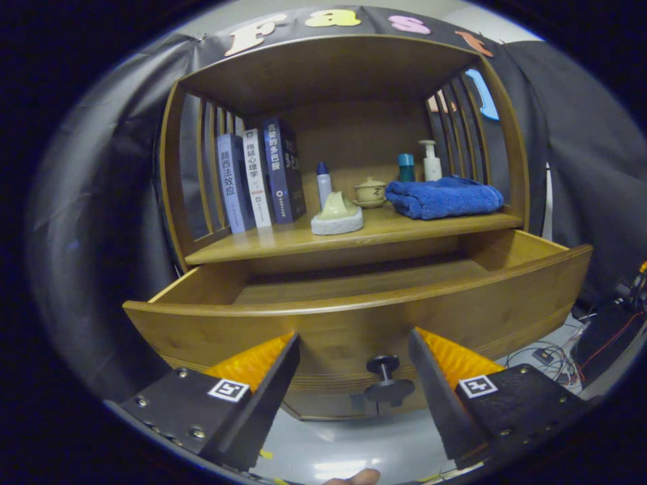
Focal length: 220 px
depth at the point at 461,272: 0.354 m.
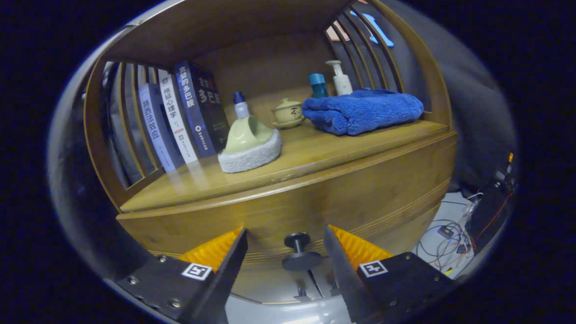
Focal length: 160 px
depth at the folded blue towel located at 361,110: 0.170 m.
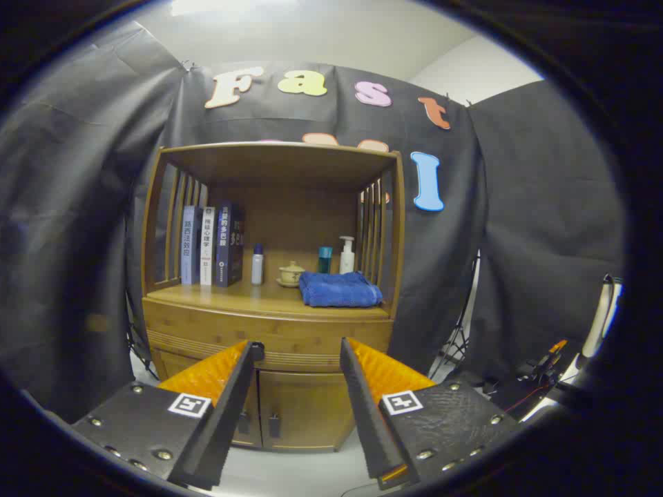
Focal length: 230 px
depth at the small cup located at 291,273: 0.643 m.
